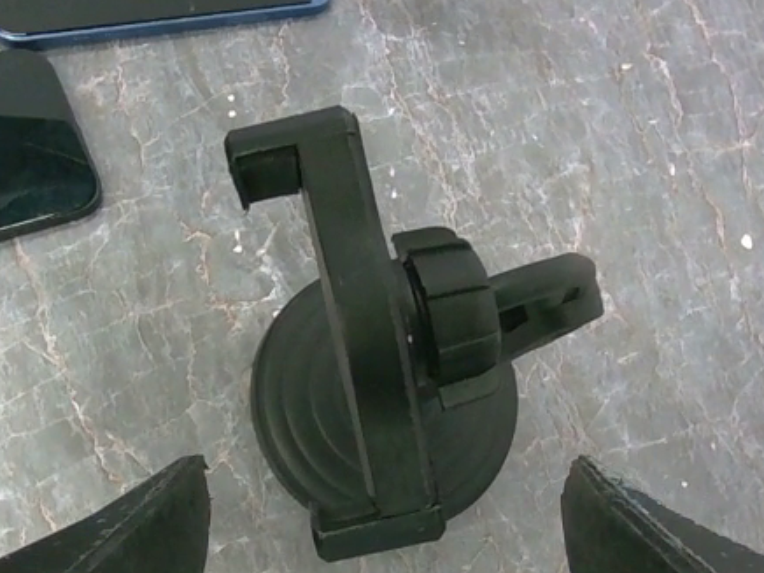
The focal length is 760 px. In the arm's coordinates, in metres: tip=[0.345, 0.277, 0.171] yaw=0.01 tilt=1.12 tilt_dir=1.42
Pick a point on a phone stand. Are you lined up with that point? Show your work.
Phone stand: at (384, 381)
Where the gripper would land, going straight down: (386, 469)
Gap right in the image ≈ -0.009 m
Gap up in the image ≈ 0.012 m
Image right, in the arm's axes = (cos(yaw), sin(yaw)) = (cos(0.01), sin(0.01)) = (1.000, 0.010)
Image up, in the arm's axes = (-sin(yaw), cos(yaw)) = (-0.010, 1.000)
Move = gap right × image right + gap up × image up = -0.009 × (1.000, 0.010) + 0.012 × (-0.010, 1.000) = (-0.009, 0.012) m
Target = tip + move = (0.345, 0.277) + (-0.009, 0.012) = (0.336, 0.289) m
Length of the move = √((-0.009)² + 0.012²) = 0.015 m
Lined up (within 0.02 m)? 0.015 < 0.02, so yes
